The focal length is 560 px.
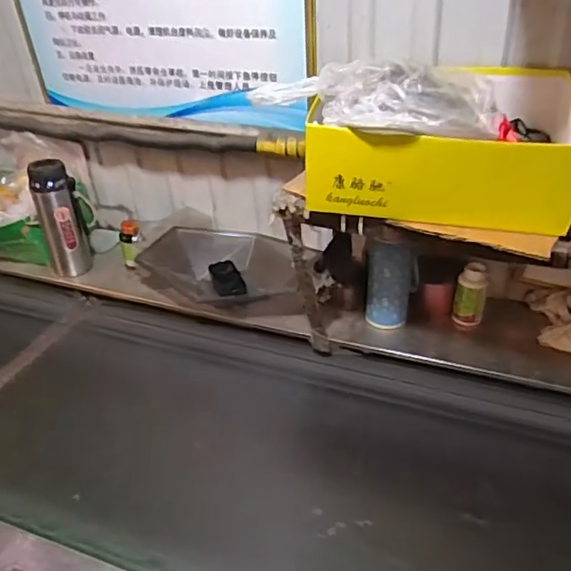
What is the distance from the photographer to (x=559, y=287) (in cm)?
97.4

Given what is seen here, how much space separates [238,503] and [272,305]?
384 mm

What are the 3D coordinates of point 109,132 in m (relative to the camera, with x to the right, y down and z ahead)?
(-0.350, -0.305, 1.126)

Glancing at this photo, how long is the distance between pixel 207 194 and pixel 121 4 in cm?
37.1

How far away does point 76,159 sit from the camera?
4.084ft

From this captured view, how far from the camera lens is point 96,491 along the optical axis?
757mm

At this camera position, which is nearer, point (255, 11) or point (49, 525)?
point (49, 525)

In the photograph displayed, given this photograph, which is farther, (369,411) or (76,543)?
(369,411)

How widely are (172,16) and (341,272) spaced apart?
0.533 metres

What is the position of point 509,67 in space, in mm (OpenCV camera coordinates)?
(330, -320, 838)

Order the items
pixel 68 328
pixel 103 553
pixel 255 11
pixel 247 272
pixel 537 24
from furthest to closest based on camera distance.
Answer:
1. pixel 247 272
2. pixel 68 328
3. pixel 255 11
4. pixel 537 24
5. pixel 103 553

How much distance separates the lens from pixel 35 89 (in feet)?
3.865

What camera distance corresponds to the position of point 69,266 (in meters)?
1.147

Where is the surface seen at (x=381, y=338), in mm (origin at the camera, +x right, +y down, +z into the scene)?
(168, 92, 972)

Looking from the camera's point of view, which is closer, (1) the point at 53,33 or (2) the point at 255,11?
(2) the point at 255,11

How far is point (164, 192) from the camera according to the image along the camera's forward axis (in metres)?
1.201

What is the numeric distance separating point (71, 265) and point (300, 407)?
0.587 metres

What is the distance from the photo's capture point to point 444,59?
0.879 metres

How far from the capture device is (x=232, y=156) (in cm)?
109.5

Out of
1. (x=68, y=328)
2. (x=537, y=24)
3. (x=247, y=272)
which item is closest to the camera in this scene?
(x=537, y=24)

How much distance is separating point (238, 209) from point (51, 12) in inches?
19.63

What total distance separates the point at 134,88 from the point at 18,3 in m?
0.268

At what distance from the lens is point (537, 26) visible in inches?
31.18
